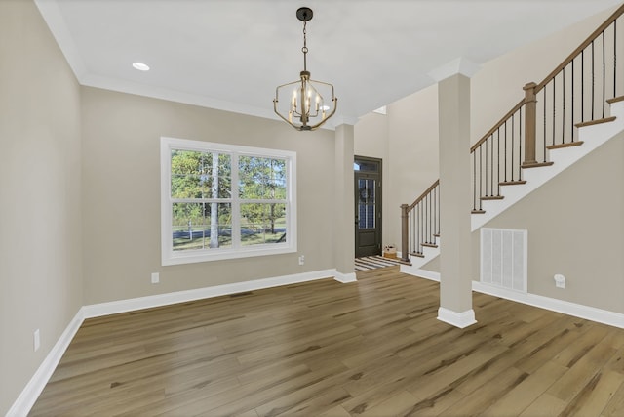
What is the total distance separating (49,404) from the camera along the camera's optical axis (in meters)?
1.82

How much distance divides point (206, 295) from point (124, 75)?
116 inches

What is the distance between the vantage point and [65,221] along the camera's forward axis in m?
2.64

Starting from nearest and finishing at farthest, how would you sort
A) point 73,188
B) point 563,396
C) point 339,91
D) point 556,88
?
point 563,396, point 73,188, point 339,91, point 556,88

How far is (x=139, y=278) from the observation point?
137 inches

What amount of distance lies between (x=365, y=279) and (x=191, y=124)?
3.73 meters

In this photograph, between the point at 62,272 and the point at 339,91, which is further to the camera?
the point at 339,91

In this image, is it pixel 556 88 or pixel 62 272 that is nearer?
pixel 62 272

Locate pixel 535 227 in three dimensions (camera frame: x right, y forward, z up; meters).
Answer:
(2.84, 3.48, -0.23)

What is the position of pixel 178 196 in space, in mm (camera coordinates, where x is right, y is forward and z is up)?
(-1841, 3797, 162)

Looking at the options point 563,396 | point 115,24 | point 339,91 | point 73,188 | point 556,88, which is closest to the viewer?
point 563,396

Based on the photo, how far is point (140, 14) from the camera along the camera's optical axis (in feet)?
7.20

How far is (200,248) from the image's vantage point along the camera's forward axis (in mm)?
3969

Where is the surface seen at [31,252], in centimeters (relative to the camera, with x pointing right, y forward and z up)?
(-198, 194, -31)

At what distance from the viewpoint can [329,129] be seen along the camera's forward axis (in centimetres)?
498

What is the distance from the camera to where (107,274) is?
130 inches

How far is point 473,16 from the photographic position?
2.25 metres

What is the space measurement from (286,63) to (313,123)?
1.73 meters

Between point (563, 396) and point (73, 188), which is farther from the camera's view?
point (73, 188)

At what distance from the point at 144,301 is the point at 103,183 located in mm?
1547

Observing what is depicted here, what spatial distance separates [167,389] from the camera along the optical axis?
6.44ft

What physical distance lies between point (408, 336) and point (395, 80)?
291 cm

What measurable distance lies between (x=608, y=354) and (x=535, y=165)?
6.99 feet
